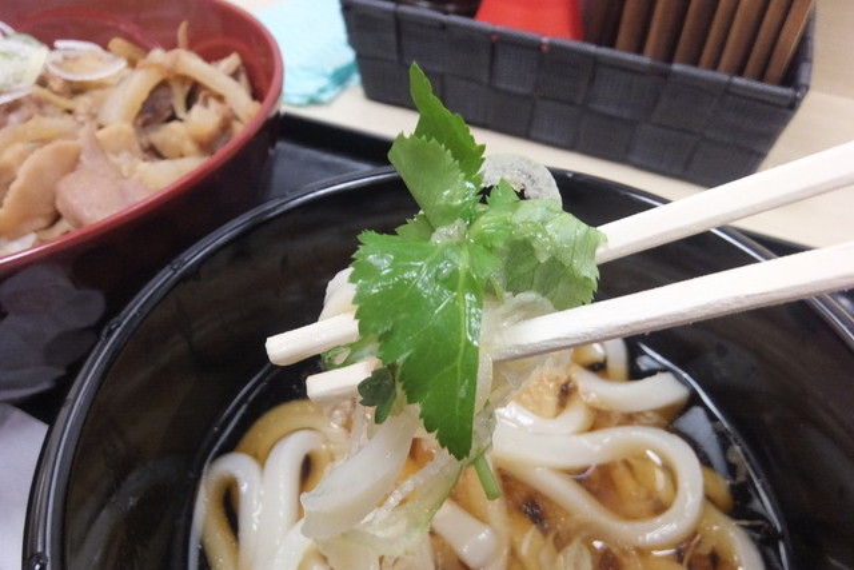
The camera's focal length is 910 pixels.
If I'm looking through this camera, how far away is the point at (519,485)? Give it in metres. about 0.224 m
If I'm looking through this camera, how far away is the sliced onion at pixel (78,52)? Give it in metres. about 0.286 m
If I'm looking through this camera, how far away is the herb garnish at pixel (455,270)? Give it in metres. about 0.166 m
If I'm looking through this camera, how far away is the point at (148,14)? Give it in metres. about 0.292 m
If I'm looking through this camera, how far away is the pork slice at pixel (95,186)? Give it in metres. about 0.233 m
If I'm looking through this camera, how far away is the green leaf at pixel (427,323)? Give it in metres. about 0.163 m
